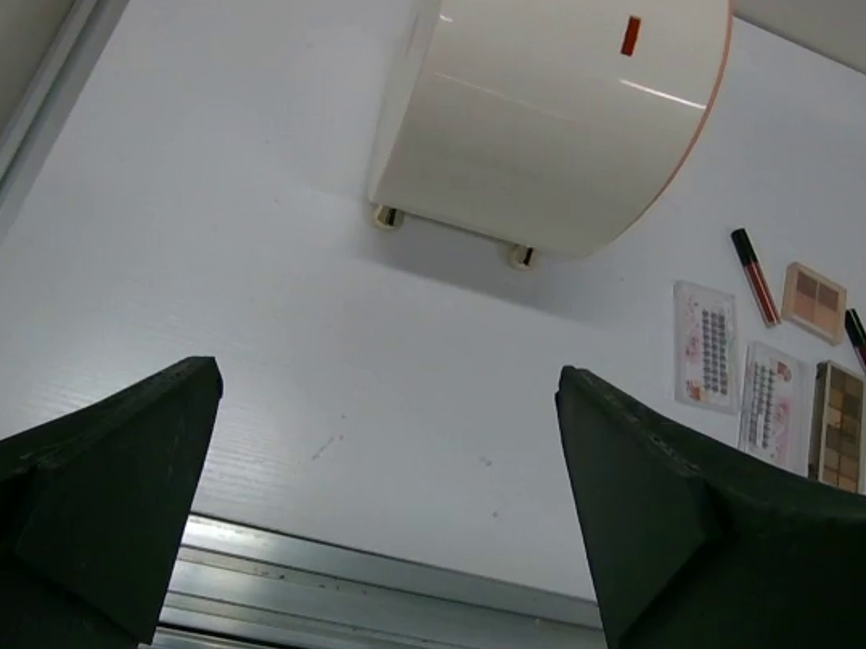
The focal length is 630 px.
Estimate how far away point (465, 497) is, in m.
0.482
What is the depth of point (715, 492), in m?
0.077
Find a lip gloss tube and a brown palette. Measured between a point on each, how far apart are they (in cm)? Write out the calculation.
Lip gloss tube: pixel (760, 291), depth ≈ 62.7 cm
Brown palette: pixel (815, 299), depth ≈ 64.3 cm
Offset across the image ≈ 6.7 cm
Depth offset = 64.3 − 62.7 = 1.6 cm
Straight-line distance = √(offset across the image² + depth offset²) = √(6.7² + 1.6²) = 6.9 cm
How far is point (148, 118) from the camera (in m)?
0.514
